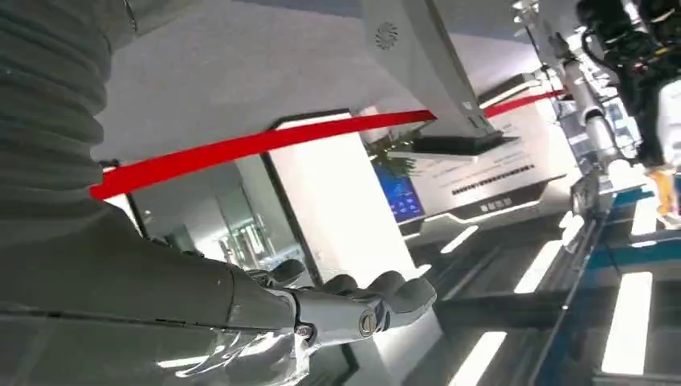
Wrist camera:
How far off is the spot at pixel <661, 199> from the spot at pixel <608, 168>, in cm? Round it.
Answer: roughly 25 centimeters
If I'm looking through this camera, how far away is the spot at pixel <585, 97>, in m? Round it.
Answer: roughly 1.60 meters
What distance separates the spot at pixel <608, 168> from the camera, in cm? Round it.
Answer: roughly 161 centimeters
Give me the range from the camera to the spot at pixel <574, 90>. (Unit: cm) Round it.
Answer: roughly 163 centimeters
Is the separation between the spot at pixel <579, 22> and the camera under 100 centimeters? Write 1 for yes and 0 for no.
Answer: 0
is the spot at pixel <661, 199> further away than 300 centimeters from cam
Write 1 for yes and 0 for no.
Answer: 0
